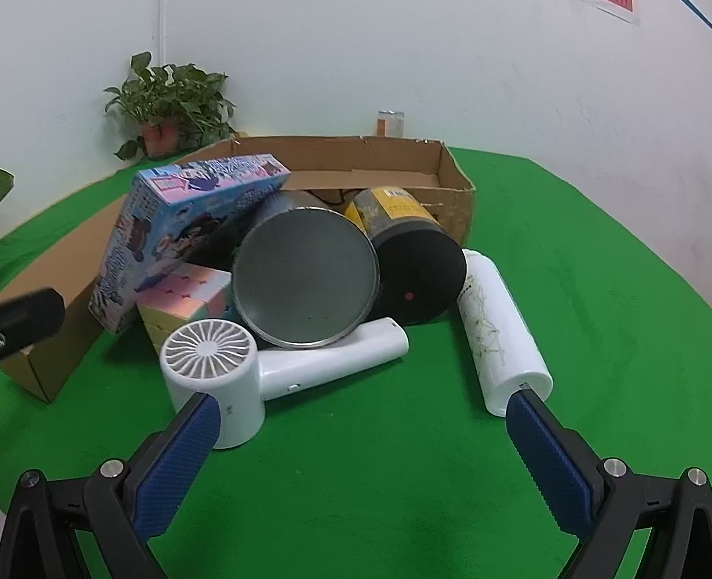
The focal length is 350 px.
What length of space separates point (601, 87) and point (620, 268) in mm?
979

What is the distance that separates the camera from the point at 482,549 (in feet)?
0.445

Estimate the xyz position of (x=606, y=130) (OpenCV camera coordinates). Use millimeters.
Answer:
(922, -584, 926)

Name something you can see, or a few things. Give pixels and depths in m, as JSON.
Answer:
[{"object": "white patterned bottle", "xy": [502, 329], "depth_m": 0.226}, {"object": "round grille", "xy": [215, 363], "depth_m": 0.181}, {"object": "yellow label", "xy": [400, 204], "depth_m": 0.301}, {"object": "shiny silver metal tin", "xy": [305, 285], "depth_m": 0.215}]

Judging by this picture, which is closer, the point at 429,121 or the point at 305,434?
the point at 305,434

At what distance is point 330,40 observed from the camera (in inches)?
40.60

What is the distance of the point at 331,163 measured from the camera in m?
0.685

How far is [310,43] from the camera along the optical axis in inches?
41.37

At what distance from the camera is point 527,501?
6.03 inches

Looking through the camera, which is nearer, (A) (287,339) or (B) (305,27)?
(A) (287,339)

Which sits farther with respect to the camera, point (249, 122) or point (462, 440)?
point (249, 122)

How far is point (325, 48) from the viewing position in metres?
1.052

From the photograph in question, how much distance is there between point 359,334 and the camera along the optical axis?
9.67 inches

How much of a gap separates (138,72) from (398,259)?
1.522 meters

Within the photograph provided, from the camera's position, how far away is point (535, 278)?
349 mm

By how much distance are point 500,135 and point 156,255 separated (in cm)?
120.0

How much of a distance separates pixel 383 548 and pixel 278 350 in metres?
0.141

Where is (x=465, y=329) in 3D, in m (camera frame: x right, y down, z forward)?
(0.089, 0.033, 0.273)
